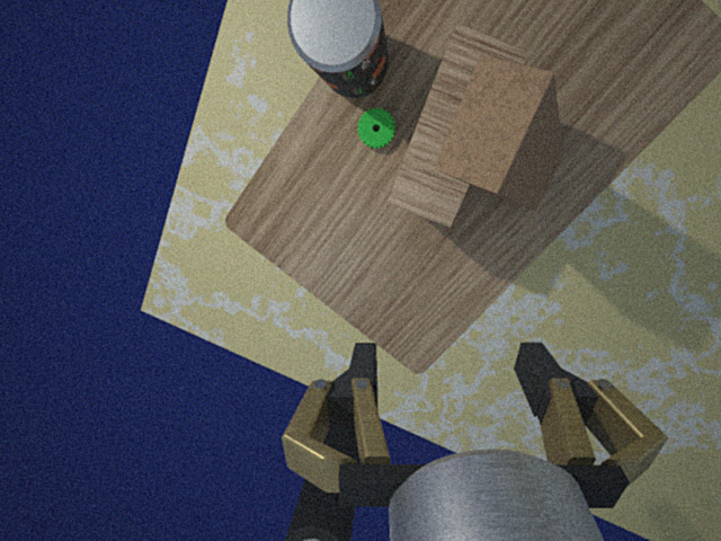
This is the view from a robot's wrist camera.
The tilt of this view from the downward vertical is 17 degrees.
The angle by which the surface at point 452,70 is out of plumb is 90 degrees.
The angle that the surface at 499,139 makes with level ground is 24 degrees.
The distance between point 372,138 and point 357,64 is 11 centimetres.
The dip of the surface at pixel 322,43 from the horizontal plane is 0 degrees.
